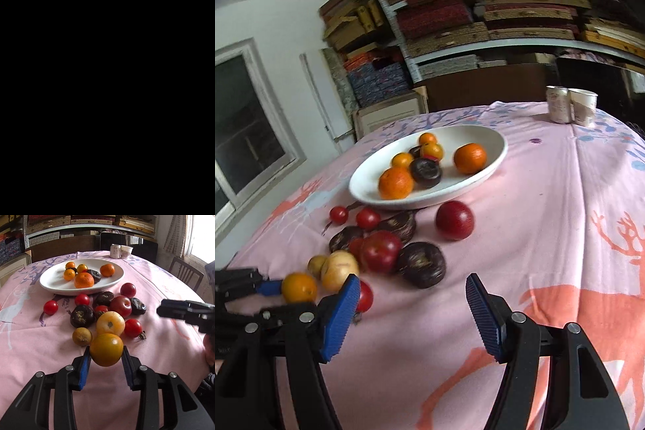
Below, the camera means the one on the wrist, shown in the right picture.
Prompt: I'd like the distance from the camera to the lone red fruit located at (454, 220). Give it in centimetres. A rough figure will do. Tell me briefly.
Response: The depth of the lone red fruit located at (454, 220) is 18 cm.

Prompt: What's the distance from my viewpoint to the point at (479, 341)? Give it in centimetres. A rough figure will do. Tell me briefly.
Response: The point at (479, 341) appears at a camera distance of 11 cm.

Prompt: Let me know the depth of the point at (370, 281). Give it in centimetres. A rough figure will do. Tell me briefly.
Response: In camera coordinates, the point at (370, 281) has a depth of 18 cm.

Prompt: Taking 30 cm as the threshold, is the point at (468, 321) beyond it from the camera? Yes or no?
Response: No

